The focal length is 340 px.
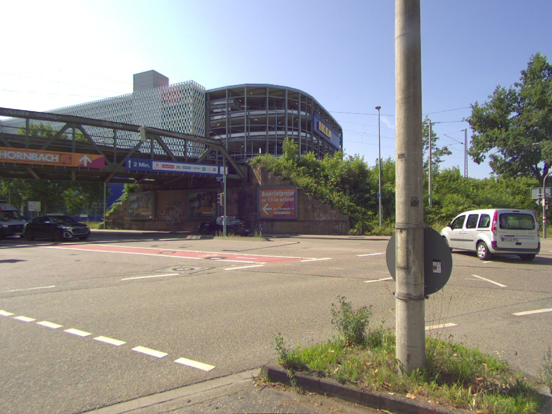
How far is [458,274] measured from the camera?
29.9ft

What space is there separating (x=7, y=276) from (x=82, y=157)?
61.2 feet

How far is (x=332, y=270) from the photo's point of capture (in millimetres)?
9703

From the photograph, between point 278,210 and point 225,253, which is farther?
point 278,210

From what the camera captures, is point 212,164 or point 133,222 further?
point 133,222

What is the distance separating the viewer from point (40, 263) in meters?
12.0

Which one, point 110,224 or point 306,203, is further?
point 110,224

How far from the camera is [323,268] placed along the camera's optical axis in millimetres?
10171

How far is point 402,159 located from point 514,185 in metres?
61.6

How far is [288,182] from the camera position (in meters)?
30.7

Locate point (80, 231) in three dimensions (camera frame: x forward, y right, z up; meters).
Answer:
(21.96, -12.72, -1.54)

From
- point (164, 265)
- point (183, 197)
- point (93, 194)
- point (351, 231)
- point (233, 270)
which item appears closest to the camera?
point (233, 270)

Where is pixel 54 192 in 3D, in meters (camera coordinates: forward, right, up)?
(50.29, -33.08, 2.04)

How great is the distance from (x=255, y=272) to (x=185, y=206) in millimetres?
27048

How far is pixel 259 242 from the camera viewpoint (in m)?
20.6

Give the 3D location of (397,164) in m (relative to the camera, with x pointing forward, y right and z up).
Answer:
(2.84, 1.01, 0.34)

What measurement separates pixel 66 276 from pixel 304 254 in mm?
8378

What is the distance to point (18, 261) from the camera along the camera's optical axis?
1289cm

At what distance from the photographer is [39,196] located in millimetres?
54006

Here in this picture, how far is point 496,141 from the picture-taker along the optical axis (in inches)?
1649

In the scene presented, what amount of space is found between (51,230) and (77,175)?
37.7ft

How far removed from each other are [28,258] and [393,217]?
15.7 metres

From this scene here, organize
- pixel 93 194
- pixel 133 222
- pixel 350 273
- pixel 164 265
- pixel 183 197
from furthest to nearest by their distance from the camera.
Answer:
pixel 93 194, pixel 133 222, pixel 183 197, pixel 164 265, pixel 350 273
